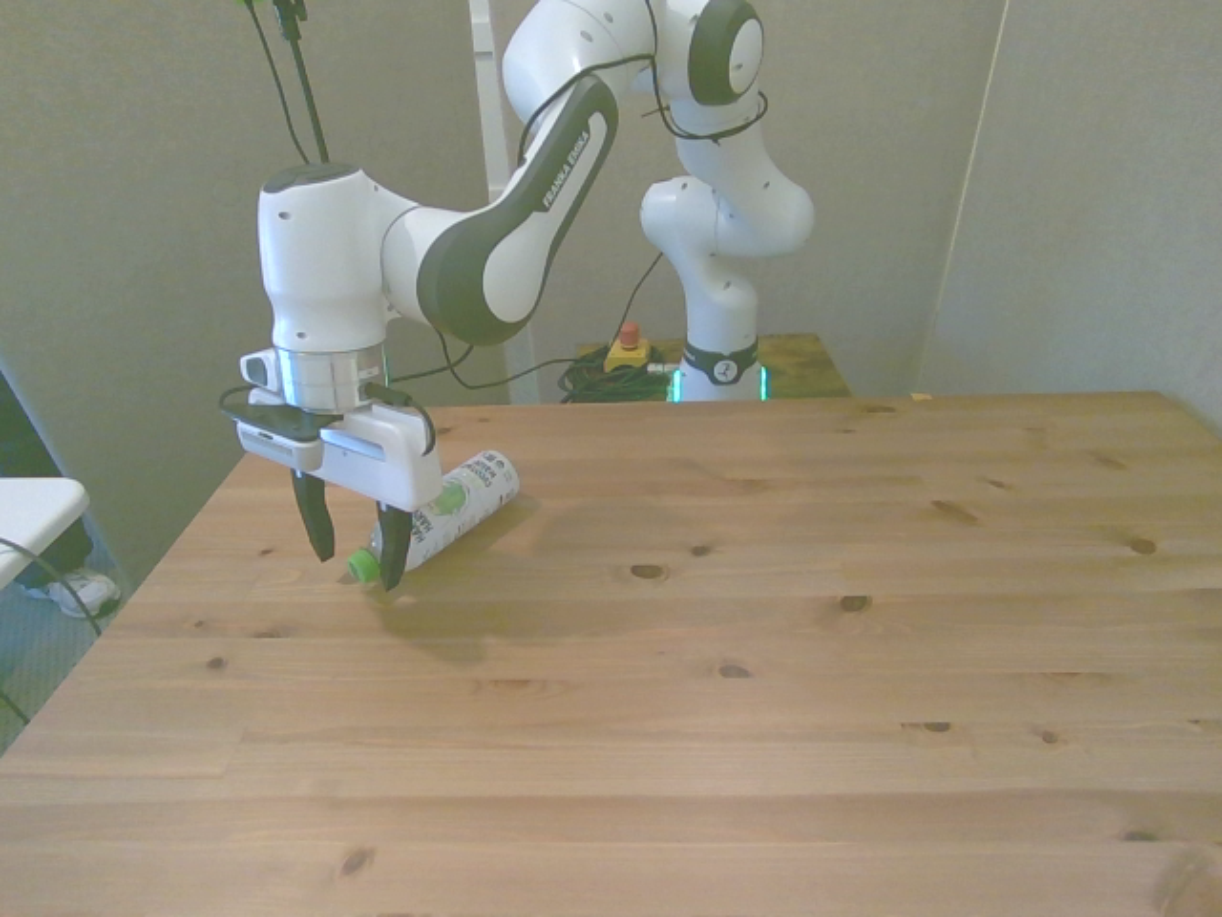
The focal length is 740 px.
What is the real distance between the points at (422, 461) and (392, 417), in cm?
4.2
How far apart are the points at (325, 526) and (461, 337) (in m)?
0.259
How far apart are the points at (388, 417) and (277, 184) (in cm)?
18.2
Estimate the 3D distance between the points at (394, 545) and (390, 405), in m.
0.139
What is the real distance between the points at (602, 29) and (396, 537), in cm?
48.1
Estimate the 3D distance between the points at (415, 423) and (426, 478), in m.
0.049
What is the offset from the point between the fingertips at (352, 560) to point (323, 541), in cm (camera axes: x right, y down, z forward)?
-3.3, -1.6, 1.5
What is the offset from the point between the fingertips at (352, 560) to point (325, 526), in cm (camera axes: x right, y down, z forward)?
-3.0, -3.1, 1.2
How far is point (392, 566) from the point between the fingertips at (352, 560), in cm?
5.2
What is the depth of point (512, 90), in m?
0.655
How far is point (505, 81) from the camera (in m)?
0.663
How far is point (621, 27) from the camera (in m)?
0.665
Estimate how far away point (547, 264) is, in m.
0.598
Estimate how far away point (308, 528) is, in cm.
69.7
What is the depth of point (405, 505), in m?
0.597
